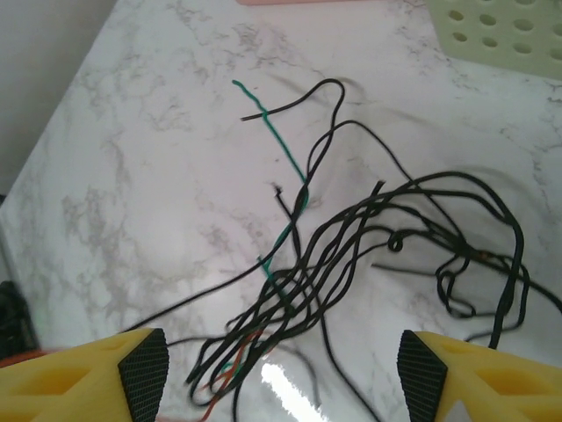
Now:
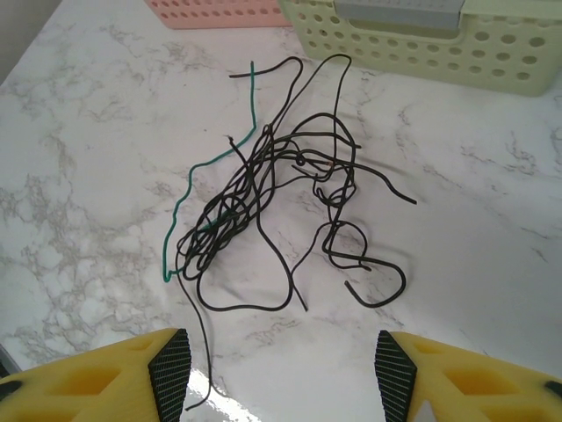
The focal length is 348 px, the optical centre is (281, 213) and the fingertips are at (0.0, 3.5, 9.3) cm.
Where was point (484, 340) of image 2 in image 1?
out of view
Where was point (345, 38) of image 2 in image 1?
[534, 29]
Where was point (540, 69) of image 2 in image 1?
out of view
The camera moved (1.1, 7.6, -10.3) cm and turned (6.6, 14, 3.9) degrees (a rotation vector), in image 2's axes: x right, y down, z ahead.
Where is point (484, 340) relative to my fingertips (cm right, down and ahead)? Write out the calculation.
Same point in image 1: out of view, so can't triangulate
Depth ≈ 20.7 cm
Right of the camera = (x - centre x) * depth / focal length = (484 - 281) * 20.7 / 348 = 12.1 cm
Down from the camera = (y - centre y) * depth / focal length = (340 - 213) * 20.7 / 348 = 7.6 cm
Offset = (right, down, depth) - fingertips = (12.1, 7.6, 20.7) - (0.0, 3.5, 9.3) = (12.1, 4.1, 11.4) cm
Between the fingers? no
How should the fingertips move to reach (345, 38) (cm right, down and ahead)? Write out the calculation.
Same point in image 1: (534, 29)
Lens distortion: small
With the camera's turn undone = (534, 29) rotated by (-6.6, -14, -3.9) degrees = (404, 85)
Disparity in x = 404 - 345 = 59 px
Pixels from centre = 404 - 281 = 123 px
Depth = (focal length * move right - pixels from centre * move ahead) / disparity = (348 * 1.1 - 123 * (-10.3)) / 59 = (382.8 - (-1266.9)) / 59 = 1649.7 / 59 = 28.0 cm
Right of the camera ≈ 5.2 cm
Down from the camera ≈ -14.3 cm
Offset = (right, down, depth) - fingertips = (5.2, -14.3, 28.0) - (0.0, 3.5, 9.3) = (5.2, -17.8, 18.7) cm
Between the fingers? no
